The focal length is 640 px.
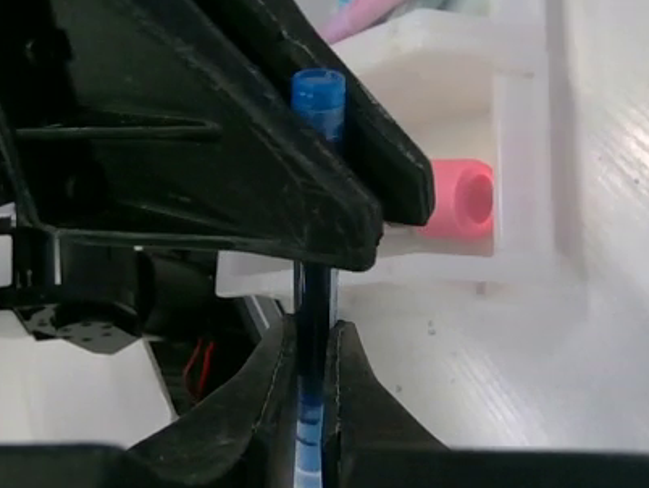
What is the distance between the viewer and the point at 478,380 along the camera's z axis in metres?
0.33

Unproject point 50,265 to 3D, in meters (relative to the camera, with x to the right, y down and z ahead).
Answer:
(-0.158, 0.013, 0.369)

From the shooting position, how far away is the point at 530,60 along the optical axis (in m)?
0.31

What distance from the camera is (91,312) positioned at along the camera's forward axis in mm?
374

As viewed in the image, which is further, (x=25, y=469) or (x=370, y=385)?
(x=370, y=385)

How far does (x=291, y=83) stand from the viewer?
0.388 feet

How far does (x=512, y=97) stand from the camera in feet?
1.00

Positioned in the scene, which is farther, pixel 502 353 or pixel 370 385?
pixel 502 353

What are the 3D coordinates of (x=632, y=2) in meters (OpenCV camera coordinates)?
(0.155, -0.122, 0.315)

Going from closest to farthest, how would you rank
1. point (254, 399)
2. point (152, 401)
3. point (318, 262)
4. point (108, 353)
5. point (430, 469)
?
1. point (430, 469)
2. point (254, 399)
3. point (318, 262)
4. point (108, 353)
5. point (152, 401)

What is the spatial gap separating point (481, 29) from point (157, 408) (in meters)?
0.38

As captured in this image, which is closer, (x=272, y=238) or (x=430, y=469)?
(x=430, y=469)

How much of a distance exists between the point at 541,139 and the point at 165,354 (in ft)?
1.14

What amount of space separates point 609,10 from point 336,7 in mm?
201

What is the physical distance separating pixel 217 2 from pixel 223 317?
356 millimetres

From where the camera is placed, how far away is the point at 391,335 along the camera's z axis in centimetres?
37.3

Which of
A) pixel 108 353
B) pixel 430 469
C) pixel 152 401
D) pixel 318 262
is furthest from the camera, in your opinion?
pixel 152 401

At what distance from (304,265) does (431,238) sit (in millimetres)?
214

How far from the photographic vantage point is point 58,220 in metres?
0.14

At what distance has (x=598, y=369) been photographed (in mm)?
290

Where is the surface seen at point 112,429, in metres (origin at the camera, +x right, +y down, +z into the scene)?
(-0.183, 0.160, 0.547)

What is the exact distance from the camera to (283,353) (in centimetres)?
11.7

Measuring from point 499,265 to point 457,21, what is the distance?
4.70 inches
